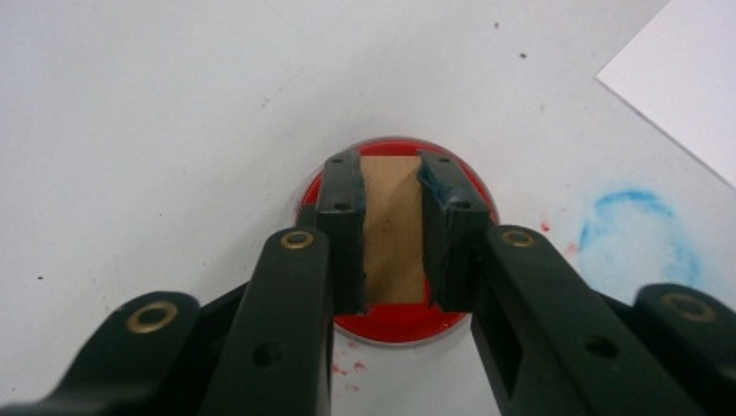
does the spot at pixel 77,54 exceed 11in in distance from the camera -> nope
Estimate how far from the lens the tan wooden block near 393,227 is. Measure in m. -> 0.102m
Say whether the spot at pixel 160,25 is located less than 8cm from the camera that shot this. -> nope
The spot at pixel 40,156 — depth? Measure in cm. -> 17.1cm
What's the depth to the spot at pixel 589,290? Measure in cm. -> 6.4cm
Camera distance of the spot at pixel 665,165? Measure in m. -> 0.154m
